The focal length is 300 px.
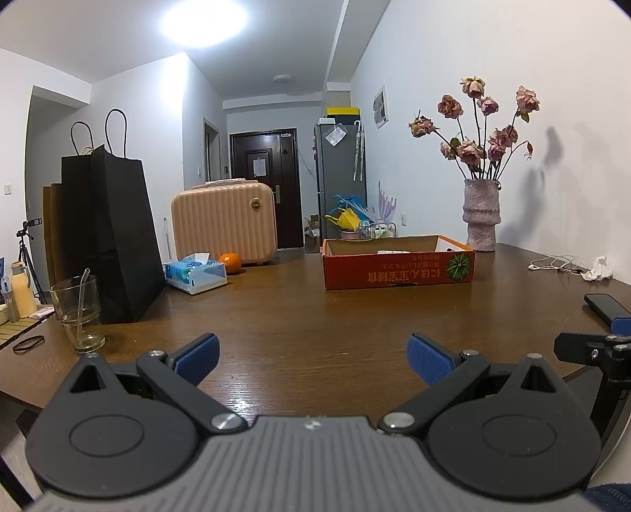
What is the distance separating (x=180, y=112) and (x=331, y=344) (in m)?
3.162

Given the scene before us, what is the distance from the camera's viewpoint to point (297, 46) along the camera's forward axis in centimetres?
277.2

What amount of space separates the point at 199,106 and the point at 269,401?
12.706 ft

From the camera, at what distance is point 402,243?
2.614 ft

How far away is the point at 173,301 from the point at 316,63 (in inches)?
150.98

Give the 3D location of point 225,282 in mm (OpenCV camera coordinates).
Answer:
(-210, 48, 680)

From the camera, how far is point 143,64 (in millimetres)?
2425

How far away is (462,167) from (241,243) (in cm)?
116.0

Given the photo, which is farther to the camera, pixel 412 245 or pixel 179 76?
pixel 179 76

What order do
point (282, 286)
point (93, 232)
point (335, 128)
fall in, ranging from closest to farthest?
point (93, 232)
point (282, 286)
point (335, 128)

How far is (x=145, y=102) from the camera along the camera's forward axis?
8.303 feet

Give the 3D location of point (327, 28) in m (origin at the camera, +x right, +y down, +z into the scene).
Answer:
(0.140, -2.464, 2.387)

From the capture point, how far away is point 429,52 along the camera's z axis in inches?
52.43

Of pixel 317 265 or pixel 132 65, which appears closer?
pixel 317 265

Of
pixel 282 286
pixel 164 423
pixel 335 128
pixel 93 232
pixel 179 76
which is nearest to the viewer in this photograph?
pixel 164 423

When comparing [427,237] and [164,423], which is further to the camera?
[427,237]

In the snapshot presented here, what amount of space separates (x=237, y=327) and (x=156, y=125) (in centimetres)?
311.2

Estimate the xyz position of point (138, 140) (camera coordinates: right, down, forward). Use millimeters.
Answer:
(-1926, -1343, 2615)

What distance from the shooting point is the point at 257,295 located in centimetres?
58.9

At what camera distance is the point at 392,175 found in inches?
96.15

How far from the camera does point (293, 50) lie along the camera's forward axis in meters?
2.873

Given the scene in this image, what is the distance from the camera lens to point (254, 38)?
247.9 centimetres

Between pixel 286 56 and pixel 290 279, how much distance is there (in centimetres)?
352.6
